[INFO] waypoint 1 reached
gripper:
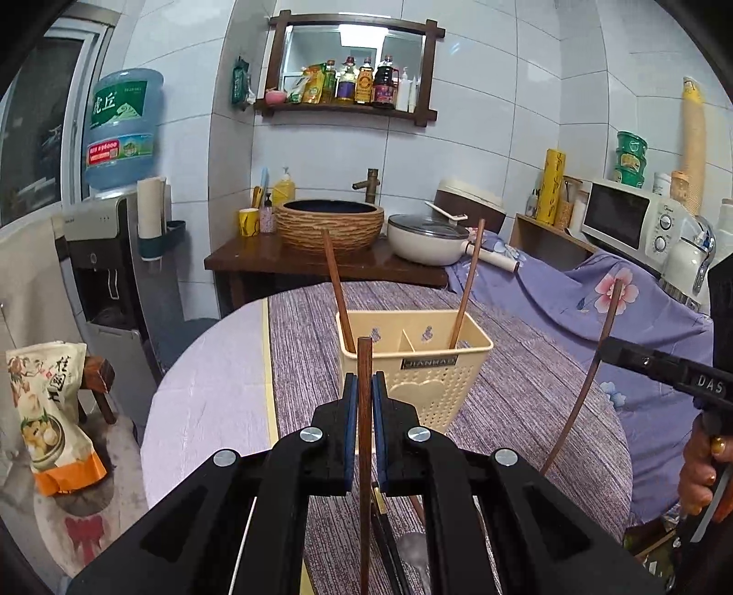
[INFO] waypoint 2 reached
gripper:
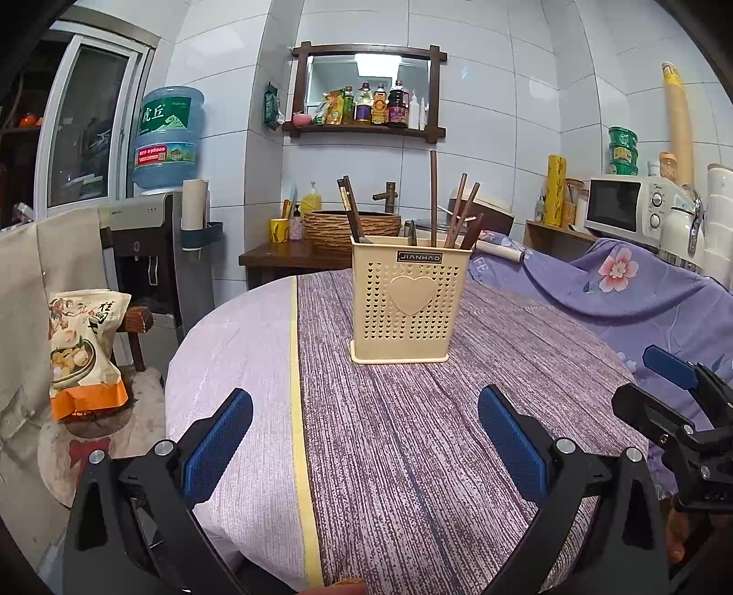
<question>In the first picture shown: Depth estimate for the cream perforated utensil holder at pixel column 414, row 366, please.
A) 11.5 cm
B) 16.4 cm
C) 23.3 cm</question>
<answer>C) 23.3 cm</answer>
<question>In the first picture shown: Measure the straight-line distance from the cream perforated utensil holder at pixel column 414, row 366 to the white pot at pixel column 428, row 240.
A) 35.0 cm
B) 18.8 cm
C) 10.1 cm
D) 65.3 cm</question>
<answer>D) 65.3 cm</answer>
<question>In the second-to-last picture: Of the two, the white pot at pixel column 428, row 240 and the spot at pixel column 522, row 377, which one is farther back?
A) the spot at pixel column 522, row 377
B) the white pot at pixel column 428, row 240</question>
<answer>B) the white pot at pixel column 428, row 240</answer>
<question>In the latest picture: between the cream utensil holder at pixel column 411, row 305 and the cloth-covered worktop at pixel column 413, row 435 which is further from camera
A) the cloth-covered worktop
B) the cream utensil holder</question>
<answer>B) the cream utensil holder</answer>
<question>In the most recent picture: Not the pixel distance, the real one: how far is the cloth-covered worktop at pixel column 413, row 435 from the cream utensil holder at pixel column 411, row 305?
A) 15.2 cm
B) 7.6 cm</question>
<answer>A) 15.2 cm</answer>
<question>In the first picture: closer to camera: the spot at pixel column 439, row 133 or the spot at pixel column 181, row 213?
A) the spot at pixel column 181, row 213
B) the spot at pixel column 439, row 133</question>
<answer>A) the spot at pixel column 181, row 213</answer>
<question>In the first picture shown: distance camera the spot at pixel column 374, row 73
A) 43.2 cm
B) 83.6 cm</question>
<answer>B) 83.6 cm</answer>
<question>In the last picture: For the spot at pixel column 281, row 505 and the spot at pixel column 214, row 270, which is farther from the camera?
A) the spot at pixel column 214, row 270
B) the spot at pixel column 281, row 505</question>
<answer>A) the spot at pixel column 214, row 270</answer>
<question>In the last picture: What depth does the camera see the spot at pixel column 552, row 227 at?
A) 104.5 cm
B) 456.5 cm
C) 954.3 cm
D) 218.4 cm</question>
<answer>A) 104.5 cm</answer>
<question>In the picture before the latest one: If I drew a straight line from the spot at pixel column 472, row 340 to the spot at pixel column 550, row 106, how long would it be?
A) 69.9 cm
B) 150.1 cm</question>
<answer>B) 150.1 cm</answer>
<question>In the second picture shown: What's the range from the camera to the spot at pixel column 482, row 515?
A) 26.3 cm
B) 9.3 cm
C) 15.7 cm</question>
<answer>C) 15.7 cm</answer>
